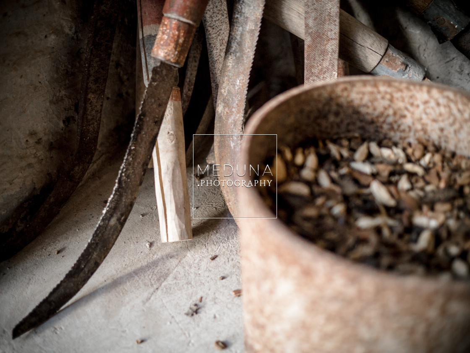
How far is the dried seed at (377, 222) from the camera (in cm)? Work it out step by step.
Edge pixels: (355, 223), (398, 222)
True span ≈ 3.2 cm
Span in pixels = sqrt((398 - 355)^2 + (223 - 222)^2) = 43 px
Focal length ≈ 450 px
Depth = focal length * true span / span in pixels = 450 * 3.2 / 43 = 33.5 cm
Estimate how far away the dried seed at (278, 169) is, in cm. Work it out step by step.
Edge pixels: (274, 157), (285, 179)
True span ≈ 2.0 cm
Span in pixels = sqrt((285 - 274)^2 + (179 - 157)^2) = 25 px
Depth = focal length * true span / span in pixels = 450 * 2.0 / 25 = 36.0 cm
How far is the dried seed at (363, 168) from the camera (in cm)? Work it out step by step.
Edge pixels: (350, 162), (376, 171)
True span ≈ 2.3 cm
Span in pixels = sqrt((376 - 350)^2 + (171 - 162)^2) = 28 px
Depth = focal length * true span / span in pixels = 450 * 2.3 / 28 = 37.0 cm
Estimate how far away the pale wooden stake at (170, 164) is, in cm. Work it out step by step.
Edge pixels: (172, 88), (185, 240)
True span ≈ 18.3 cm
Span in pixels = sqrt((185 - 172)^2 + (240 - 88)^2) = 153 px
Depth = focal length * true span / span in pixels = 450 * 18.3 / 153 = 53.8 cm
